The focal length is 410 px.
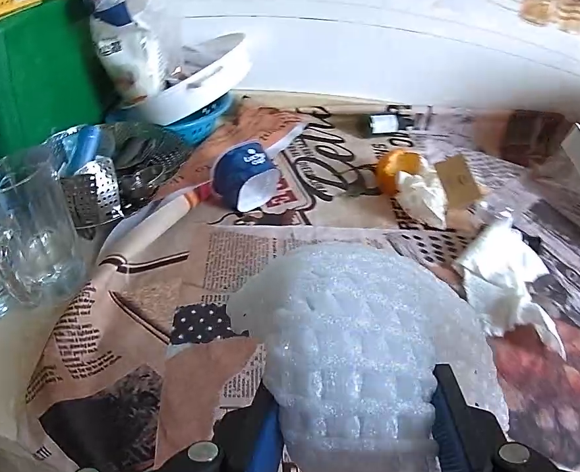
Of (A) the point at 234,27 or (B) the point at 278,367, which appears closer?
(B) the point at 278,367

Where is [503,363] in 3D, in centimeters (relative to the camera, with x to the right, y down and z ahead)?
(17.6, 10.5, 29.1)

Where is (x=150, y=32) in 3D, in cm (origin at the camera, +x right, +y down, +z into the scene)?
(-17.2, -24.0, 41.8)

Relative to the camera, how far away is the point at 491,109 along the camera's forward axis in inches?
23.38

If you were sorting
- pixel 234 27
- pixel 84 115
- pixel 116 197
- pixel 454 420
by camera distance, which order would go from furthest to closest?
pixel 234 27 → pixel 84 115 → pixel 116 197 → pixel 454 420

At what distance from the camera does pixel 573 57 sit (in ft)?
1.661

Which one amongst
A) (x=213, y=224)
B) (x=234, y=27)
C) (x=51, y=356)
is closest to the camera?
(x=51, y=356)

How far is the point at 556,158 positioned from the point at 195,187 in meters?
0.527

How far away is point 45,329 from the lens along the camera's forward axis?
0.307 meters

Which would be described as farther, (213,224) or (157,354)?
(213,224)

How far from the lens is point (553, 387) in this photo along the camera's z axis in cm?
27.0

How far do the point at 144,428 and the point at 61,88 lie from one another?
39.2 centimetres

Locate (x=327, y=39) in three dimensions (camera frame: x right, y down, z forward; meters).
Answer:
(0.046, -0.295, 0.561)

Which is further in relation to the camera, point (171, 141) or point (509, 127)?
point (509, 127)

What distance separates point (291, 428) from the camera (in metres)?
0.098

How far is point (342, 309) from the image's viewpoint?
0.114 m

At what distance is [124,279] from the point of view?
35.6cm

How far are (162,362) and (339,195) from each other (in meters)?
0.275

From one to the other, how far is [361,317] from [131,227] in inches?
12.13

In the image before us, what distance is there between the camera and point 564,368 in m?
0.283

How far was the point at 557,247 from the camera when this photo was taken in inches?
16.31

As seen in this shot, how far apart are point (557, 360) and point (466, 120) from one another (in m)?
0.436

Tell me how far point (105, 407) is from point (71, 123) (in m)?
0.354
